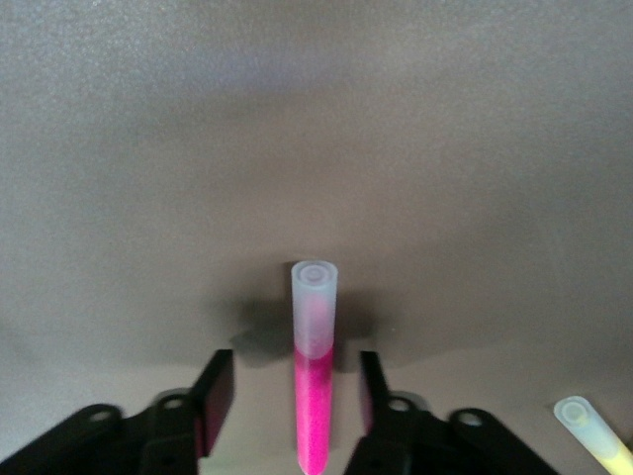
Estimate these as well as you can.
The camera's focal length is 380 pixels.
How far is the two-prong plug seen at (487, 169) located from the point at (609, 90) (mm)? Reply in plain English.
I can't spot any two-prong plug.
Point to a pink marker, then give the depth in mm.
(315, 391), 156 mm
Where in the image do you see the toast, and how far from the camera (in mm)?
I can't spot any toast.
